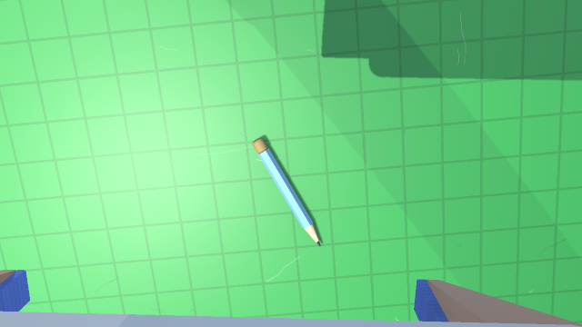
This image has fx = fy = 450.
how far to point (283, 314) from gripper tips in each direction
Shift 0.009 m right, 0.139 m down and 0.199 m forward.

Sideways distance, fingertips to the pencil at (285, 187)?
0.011 m right, approximately.

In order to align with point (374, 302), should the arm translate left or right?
Point (374, 302)? right.

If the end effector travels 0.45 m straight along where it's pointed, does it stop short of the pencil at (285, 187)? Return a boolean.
False

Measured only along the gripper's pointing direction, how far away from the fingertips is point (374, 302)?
That'd be 0.200 m.

